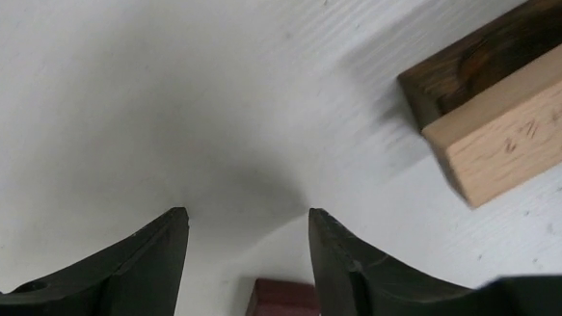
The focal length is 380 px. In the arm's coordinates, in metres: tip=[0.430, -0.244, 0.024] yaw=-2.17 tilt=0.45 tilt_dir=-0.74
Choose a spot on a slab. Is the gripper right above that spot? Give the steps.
Slab: pixel (508, 136)
Spot straight below the gripper: (244, 209)
Error right in the image ≈ 0.068 m
Error up in the image ≈ 0.045 m
Image right, in the arm's axes = (cos(yaw), sin(yaw)) = (cos(-2.17), sin(-2.17)) = (-0.564, -0.826)
Image up, in the arm's axes = (-sin(yaw), cos(yaw)) = (0.826, -0.564)
Move = error right × image right + error up × image up = 0.068 × (-0.564, -0.826) + 0.045 × (0.826, -0.564) = (-0.001, -0.082) m
New position = tip + move = (0.430, -0.244) + (-0.001, -0.082) = (0.429, -0.326) m
Length of the move = √((-0.001)² + (-0.082)²) = 0.082 m
Lined up (within 0.02 m)? 0.082 ≥ 0.02, so no
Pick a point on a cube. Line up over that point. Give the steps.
Cube: pixel (281, 312)
Spot straight below the gripper: (244, 209)
Error right in the image ≈ 0.015 m
Error up in the image ≈ -0.047 m
Image right, in the arm's axes = (cos(yaw), sin(yaw)) = (cos(-2.17), sin(-2.17)) = (-0.564, -0.826)
Image up, in the arm's axes = (-sin(yaw), cos(yaw)) = (0.826, -0.564)
Move = error right × image right + error up × image up = 0.015 × (-0.564, -0.826) + (-0.047) × (0.826, -0.564) = (-0.047, 0.014) m
New position = tip + move = (0.430, -0.244) + (-0.047, 0.014) = (0.383, -0.230) m
Length of the move = √((-0.047)² + 0.014²) = 0.049 m
Lined up before the move (within 0.02 m)? 0.049 ≥ 0.02, so no
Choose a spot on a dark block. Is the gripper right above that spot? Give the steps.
Dark block: pixel (469, 59)
Spot straight below the gripper: (244, 209)
Error right in the image ≈ 0.072 m
Error up in the image ≈ 0.060 m
Image right, in the arm's axes = (cos(yaw), sin(yaw)) = (cos(-2.17), sin(-2.17)) = (-0.564, -0.826)
Image up, in the arm's axes = (-sin(yaw), cos(yaw)) = (0.826, -0.564)
Move = error right × image right + error up × image up = 0.072 × (-0.564, -0.826) + 0.060 × (0.826, -0.564) = (0.009, -0.093) m
New position = tip + move = (0.430, -0.244) + (0.009, -0.093) = (0.439, -0.337) m
Length of the move = √(0.009² + (-0.093)²) = 0.093 m
Lined up (within 0.02 m)? 0.093 ≥ 0.02, so no
